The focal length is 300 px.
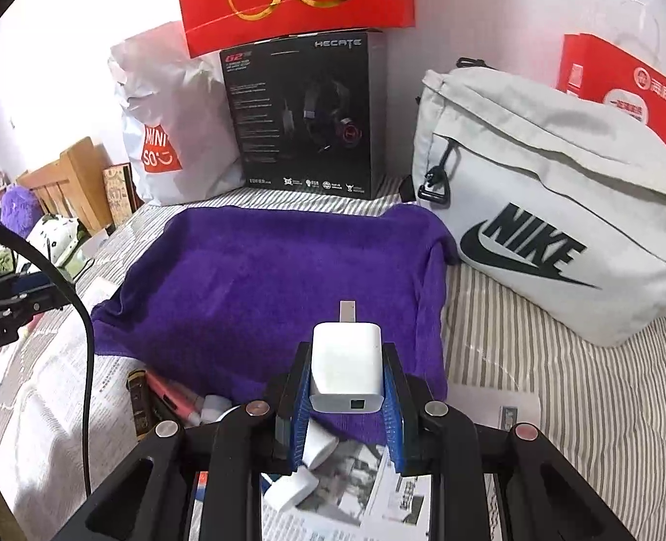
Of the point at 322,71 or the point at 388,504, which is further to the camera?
the point at 322,71

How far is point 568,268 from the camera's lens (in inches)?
7.85

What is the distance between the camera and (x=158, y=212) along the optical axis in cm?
46.3

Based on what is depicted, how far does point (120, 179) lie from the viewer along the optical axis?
0.681 metres

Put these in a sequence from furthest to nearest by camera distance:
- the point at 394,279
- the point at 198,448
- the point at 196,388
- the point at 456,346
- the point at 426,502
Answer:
the point at 394,279
the point at 456,346
the point at 196,388
the point at 426,502
the point at 198,448

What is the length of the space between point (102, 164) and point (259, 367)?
0.914 m

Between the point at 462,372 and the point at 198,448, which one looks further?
the point at 462,372

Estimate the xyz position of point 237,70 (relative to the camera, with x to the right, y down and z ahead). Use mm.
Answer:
(-133, -271, 327)

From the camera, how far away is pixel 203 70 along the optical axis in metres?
0.354

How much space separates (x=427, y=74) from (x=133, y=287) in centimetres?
39.6

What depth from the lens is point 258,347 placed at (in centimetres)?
25.2

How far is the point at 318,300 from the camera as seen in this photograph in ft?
0.931

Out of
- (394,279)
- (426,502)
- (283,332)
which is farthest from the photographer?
(394,279)

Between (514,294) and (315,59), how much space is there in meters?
0.347

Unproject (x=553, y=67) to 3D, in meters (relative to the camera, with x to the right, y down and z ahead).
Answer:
(0.293, -0.279, 0.253)

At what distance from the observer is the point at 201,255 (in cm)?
35.2

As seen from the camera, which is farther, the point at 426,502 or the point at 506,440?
the point at 426,502

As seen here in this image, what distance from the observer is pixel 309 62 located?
298mm

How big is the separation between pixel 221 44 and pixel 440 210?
0.362 metres

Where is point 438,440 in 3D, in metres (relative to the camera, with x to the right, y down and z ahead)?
(0.026, 0.043, 0.063)

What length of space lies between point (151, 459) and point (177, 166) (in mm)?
435

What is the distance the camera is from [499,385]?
0.204 m

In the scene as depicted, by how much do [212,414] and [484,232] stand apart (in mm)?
280
